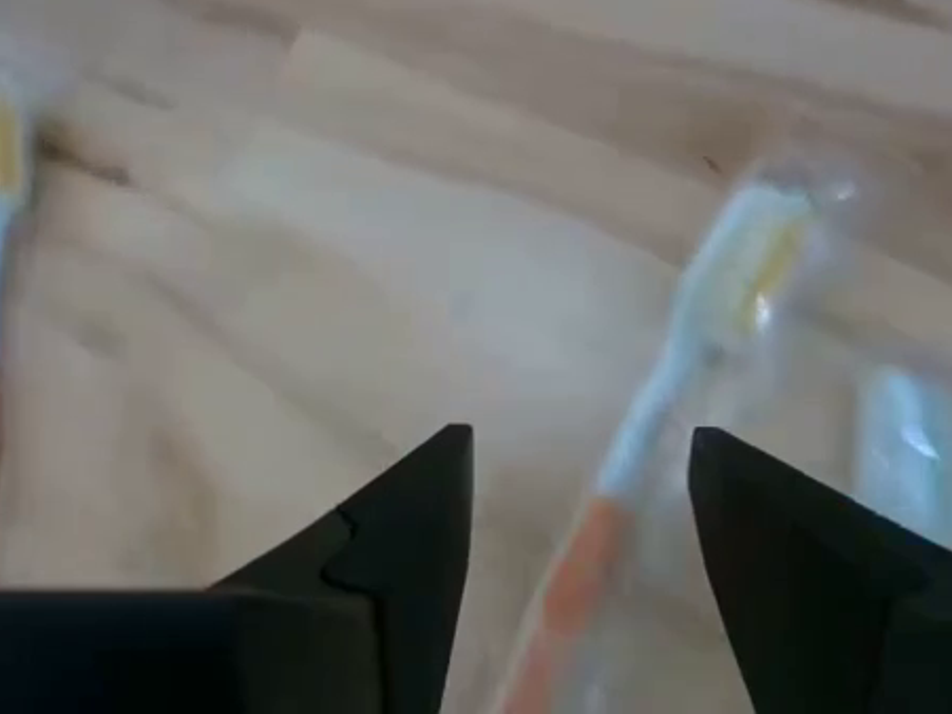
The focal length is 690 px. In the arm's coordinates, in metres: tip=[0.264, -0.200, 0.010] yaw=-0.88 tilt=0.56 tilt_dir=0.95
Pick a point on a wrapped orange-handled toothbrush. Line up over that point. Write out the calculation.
Wrapped orange-handled toothbrush: pixel (687, 355)
Where the gripper would land: (590, 454)
Offset right in the picture ≈ 0.018 m
Offset up in the picture ≈ 0.019 m
Picture right, in the arm's axes = (cos(yaw), sin(yaw)) = (cos(-0.88), sin(-0.88)) = (0.637, -0.771)
Picture up, in the arm's axes = (-sin(yaw), cos(yaw)) = (0.771, 0.637)
Move = offset right × picture right + offset up × picture up = 0.018 × (0.637, -0.771) + 0.019 × (0.771, 0.637) = (0.026, -0.002) m
New position = tip + move = (0.264, -0.200) + (0.026, -0.002) = (0.290, -0.202) m
Distance to move = √(0.026² + (-0.002)²) = 0.026 m
Lined up before the move (within 0.02 m)? 0.026 ≥ 0.02, so no
